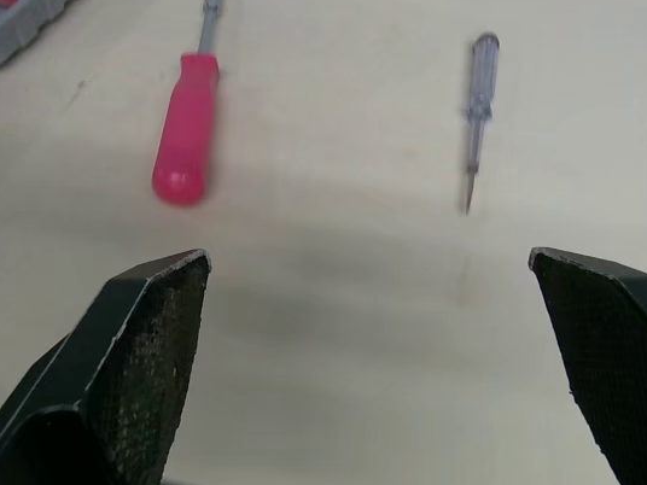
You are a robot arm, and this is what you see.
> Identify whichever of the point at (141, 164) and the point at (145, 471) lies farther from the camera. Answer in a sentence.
That would be the point at (141, 164).
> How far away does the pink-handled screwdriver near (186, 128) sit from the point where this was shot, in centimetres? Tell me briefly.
Close to 20.3 cm.
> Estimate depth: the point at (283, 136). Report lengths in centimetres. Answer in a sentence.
It's roughly 22.5 cm from the lens.
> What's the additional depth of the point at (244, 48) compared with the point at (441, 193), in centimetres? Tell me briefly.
4.6 cm behind.
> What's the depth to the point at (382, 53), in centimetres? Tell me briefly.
About 27.4 cm from the camera.
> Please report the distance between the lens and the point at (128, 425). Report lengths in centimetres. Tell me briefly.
Somewhere near 6.3 cm.
